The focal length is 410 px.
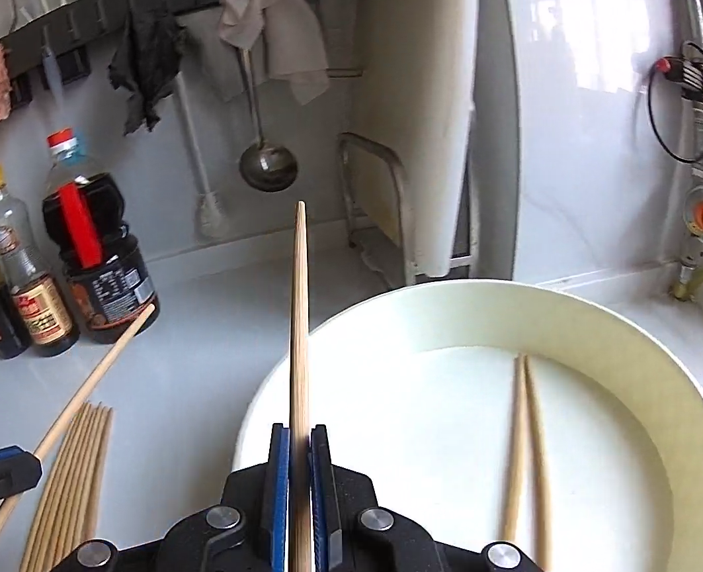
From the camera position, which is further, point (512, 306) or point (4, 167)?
point (4, 167)

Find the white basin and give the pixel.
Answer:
(691,424)

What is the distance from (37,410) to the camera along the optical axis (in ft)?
1.084

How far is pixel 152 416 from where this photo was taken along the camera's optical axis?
32.1 centimetres

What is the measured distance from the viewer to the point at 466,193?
0.364 metres

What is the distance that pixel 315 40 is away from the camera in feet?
1.268

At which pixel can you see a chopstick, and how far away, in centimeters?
[297, 357], 14.4 centimeters

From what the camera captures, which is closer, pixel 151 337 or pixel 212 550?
pixel 212 550

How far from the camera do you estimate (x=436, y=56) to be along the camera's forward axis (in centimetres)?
28.2

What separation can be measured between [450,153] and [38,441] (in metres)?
0.459

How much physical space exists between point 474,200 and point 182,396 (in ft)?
1.069

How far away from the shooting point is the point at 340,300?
18.20 inches

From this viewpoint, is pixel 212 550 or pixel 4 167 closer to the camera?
pixel 212 550

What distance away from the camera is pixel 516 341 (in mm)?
317

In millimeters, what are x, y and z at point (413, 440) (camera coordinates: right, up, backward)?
(43, -101, -254)

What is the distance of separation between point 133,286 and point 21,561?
32.4 centimetres

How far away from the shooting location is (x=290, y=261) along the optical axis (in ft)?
1.851

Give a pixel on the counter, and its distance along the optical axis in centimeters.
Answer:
(195, 371), 37.3 centimeters

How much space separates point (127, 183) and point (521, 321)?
500 millimetres

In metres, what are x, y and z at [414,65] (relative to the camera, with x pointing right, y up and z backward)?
(0.060, 0.195, -0.318)
